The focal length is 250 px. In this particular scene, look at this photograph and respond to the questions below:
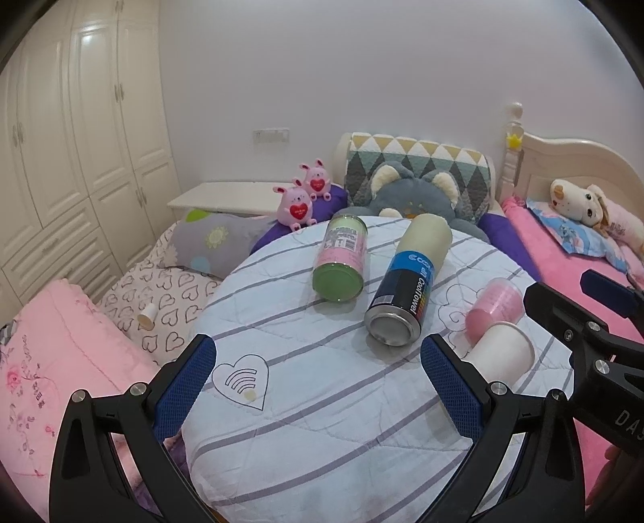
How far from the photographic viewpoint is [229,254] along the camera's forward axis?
100.0 centimetres

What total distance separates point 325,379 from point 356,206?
3.048 ft

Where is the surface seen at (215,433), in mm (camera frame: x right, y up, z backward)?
(-96, -160, -181)

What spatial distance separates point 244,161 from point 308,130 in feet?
1.596

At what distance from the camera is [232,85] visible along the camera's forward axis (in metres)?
1.127

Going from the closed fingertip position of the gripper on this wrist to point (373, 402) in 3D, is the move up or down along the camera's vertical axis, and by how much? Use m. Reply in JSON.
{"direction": "down", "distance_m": 0.098}

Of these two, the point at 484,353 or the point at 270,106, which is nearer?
the point at 484,353

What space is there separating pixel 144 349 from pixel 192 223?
65.8 centimetres

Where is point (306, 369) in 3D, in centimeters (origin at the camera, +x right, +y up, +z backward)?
(-1.0, -10.9, -24.3)

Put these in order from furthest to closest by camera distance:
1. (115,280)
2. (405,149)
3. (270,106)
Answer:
1. (115,280)
2. (270,106)
3. (405,149)

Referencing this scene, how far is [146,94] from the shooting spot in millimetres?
1138

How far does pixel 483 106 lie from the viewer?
769mm

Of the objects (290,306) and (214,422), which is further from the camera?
(290,306)

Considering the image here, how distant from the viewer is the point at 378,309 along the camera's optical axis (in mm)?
244

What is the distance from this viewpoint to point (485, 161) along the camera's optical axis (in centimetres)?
85.2

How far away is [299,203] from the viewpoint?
2.402ft

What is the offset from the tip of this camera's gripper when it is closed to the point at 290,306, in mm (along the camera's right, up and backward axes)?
(-34, -20, -186)

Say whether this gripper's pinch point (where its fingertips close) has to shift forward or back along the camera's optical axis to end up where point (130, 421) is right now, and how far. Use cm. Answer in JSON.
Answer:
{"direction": "back", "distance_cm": 8.4}

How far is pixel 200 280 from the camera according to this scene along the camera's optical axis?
101.8cm

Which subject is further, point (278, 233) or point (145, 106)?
point (145, 106)

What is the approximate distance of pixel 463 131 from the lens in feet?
2.938

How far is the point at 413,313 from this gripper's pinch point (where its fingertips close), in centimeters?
14.0

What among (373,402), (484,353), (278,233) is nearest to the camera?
(484,353)

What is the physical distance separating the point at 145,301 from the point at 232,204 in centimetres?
66.0

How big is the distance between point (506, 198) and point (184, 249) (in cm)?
159.7

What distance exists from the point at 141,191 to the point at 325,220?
4.759 ft

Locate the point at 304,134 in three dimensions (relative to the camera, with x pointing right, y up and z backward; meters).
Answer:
(-0.062, 0.698, -1.200)
